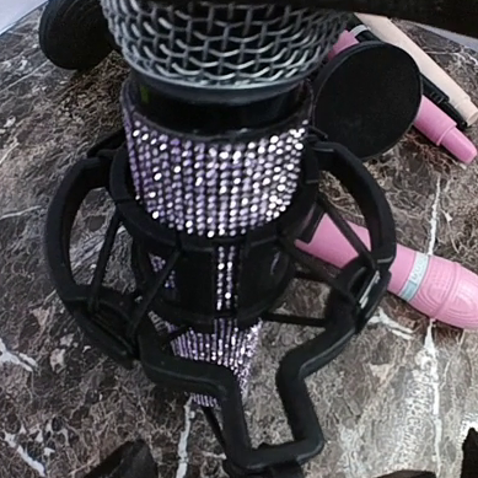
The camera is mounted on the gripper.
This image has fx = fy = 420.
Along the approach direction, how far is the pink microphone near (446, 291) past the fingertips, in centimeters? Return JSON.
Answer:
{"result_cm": 17.8}
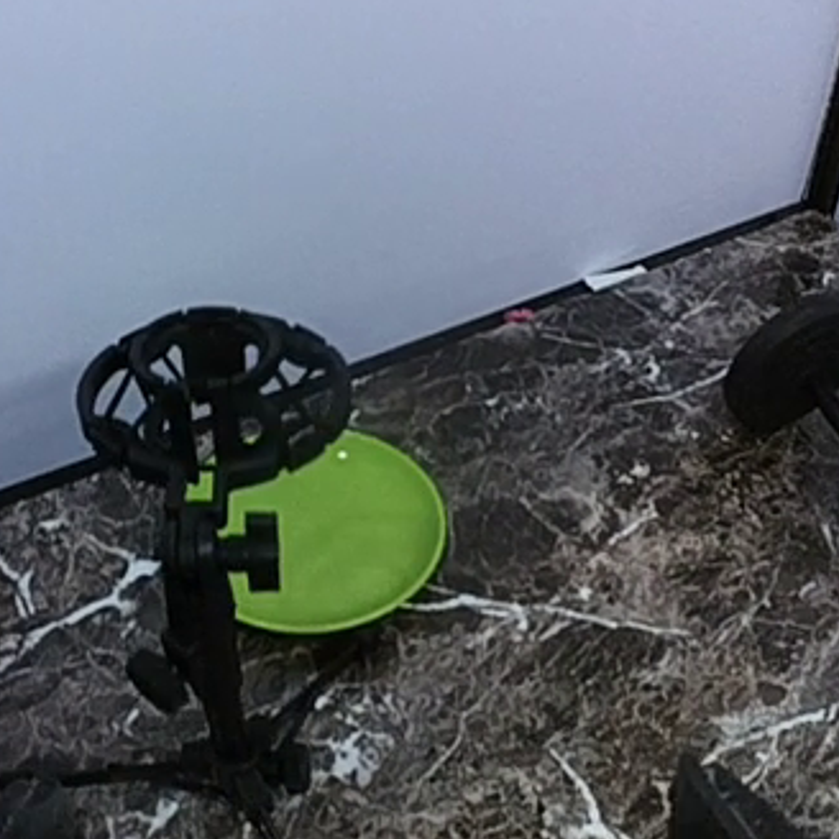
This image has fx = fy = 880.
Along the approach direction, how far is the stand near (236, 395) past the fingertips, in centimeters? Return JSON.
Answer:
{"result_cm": 19.9}
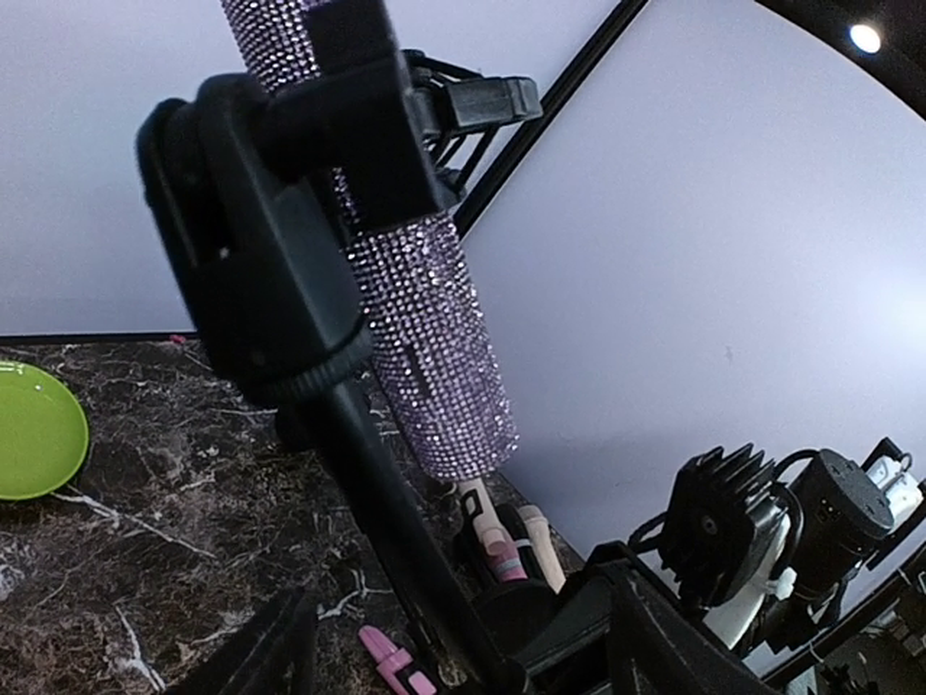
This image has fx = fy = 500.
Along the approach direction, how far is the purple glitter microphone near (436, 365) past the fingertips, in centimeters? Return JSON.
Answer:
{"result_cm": 6.2}
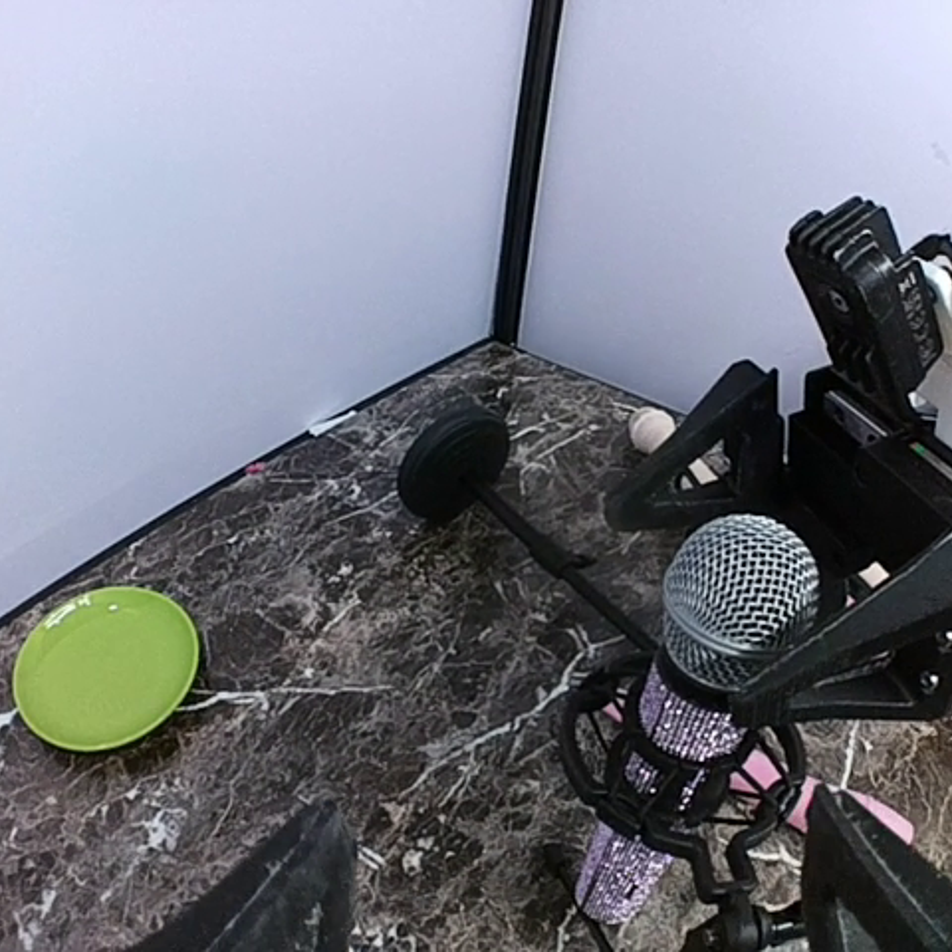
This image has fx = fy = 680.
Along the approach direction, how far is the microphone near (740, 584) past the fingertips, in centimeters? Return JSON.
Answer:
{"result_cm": 9.9}
